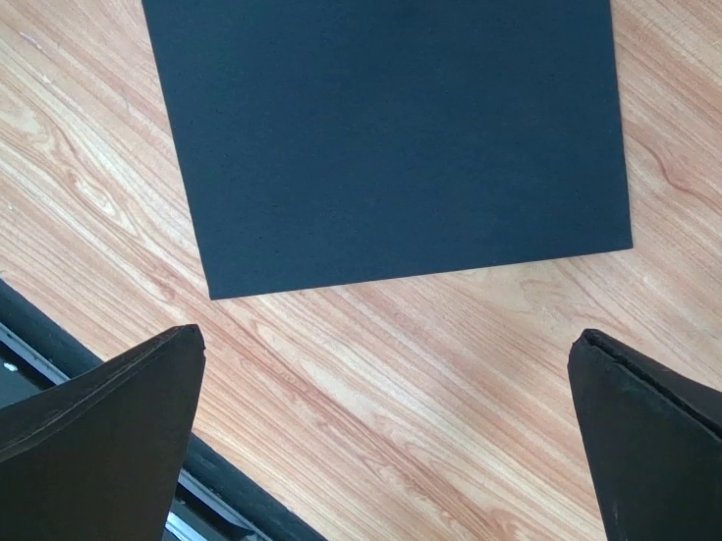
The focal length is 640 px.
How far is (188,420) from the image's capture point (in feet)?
0.473

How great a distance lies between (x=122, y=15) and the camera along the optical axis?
29.5 centimetres

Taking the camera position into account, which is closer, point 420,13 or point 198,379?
point 198,379

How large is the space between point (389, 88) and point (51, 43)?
16.6 centimetres

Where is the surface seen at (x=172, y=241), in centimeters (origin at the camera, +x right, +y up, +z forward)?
(-9.3, 1.5, 31.8)

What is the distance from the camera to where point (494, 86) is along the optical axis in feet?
0.870

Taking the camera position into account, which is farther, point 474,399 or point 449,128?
point 474,399

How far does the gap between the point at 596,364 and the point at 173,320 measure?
247 mm

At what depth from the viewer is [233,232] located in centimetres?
30.8

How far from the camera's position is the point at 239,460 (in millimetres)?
340

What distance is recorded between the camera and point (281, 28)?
0.917 feet

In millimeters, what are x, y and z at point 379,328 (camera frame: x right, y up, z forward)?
(9, -28, 304)

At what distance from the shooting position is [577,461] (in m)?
0.298

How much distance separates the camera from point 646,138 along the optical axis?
257 millimetres

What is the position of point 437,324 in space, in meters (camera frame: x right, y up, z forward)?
(0.036, -0.025, 0.297)

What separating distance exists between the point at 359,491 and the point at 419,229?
143 mm

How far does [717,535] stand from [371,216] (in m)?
0.222

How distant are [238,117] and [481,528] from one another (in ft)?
0.770

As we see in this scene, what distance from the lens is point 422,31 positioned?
0.873ft

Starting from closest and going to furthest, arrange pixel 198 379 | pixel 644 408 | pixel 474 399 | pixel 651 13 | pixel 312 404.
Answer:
pixel 644 408, pixel 198 379, pixel 651 13, pixel 474 399, pixel 312 404

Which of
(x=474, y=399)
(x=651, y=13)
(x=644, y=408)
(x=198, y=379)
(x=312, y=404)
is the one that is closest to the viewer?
(x=644, y=408)

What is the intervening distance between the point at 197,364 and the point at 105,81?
8.08 inches

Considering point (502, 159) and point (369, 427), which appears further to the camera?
point (369, 427)
